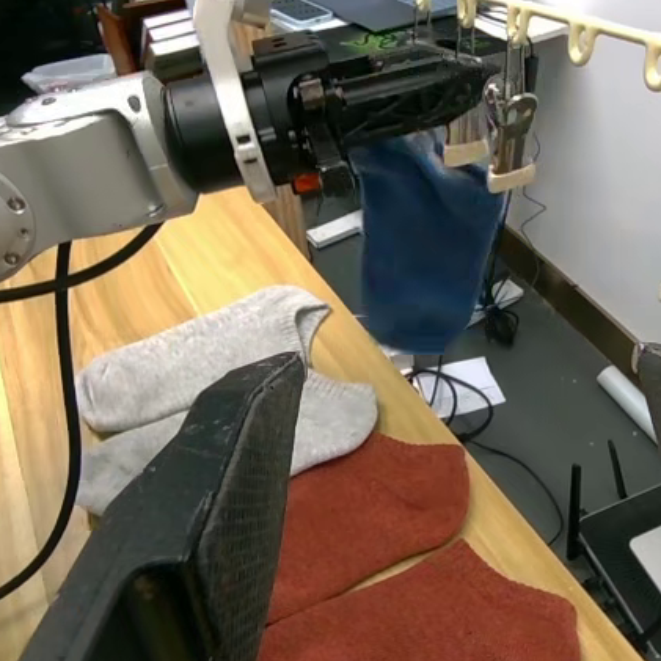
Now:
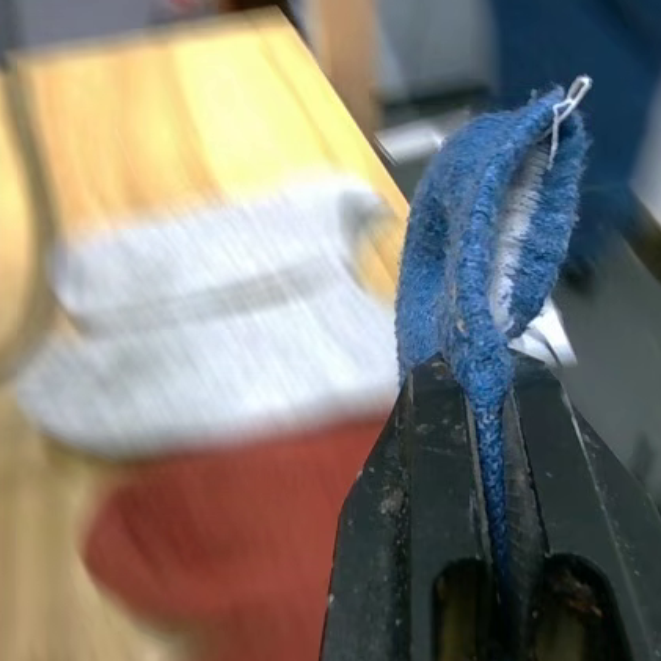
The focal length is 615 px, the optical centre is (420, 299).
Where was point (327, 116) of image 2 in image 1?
[265, 237]
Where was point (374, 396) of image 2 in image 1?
[334, 447]
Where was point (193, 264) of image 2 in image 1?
[180, 370]
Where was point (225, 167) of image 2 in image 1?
[190, 289]
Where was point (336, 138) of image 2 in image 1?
[276, 254]
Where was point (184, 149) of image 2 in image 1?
[153, 279]
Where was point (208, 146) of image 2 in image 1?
[172, 274]
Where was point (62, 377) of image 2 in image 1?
[96, 470]
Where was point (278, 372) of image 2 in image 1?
hidden
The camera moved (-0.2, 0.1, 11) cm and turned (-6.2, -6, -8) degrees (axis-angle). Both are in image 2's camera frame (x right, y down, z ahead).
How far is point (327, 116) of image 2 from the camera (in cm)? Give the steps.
Match in image 1: (265, 237)
Lens distortion: small
Corrected for the turn = (265, 237) rotated by (6.2, 6, 8) degrees = (344, 154)
Shift in y = 154 - 116 = 38 px
Pixels from centre = 154 - 299 = -145 px
Depth = (focal length · move down - pixels from centre · move ahead) / shift = (615 · 0.1 - (-145) · 11) / 38 = (61.5 - (-1595)) / 38 = 1656.5 / 38 = 43.6 cm
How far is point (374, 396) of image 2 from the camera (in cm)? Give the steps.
Match in image 1: (334, 447)
Lens distortion: small
Corrected for the turn = (334, 447) rotated by (6.2, 6, 8) degrees = (385, 369)
Shift in y = 369 - 396 = -27 px
Pixels from centre = 369 - 299 = 70 px
Depth = (focal length · move down - pixels from centre · move ahead) / shift = (615 · 0.1 - 70 · 11) / (-27) = (61.5 - 770) / (-27) = -708.5 / (-27) = 26.2 cm
